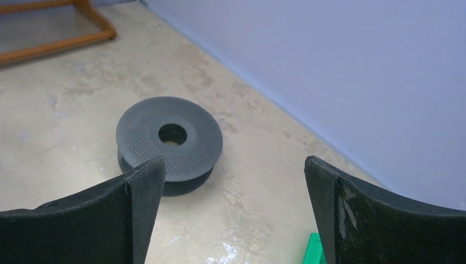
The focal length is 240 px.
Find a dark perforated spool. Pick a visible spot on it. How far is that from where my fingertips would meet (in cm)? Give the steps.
Where the fingertips would meet: pixel (234, 160), depth ≈ 15.0 cm
Dark perforated spool: pixel (159, 115), depth ≈ 47.5 cm
Ahead = object depth - fingertip depth = 47.5 - 15.0 = 32.5 cm
Right of the fingertips ≈ -15.3 cm
Down from the fingertips ≈ -5.7 cm
Total distance = √(ahead² + right² + down²) = √(32.5² + (-15.3)² + (-5.7)²) = 36.4 cm
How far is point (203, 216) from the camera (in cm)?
45.0
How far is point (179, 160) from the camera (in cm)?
43.1
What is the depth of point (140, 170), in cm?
11.4
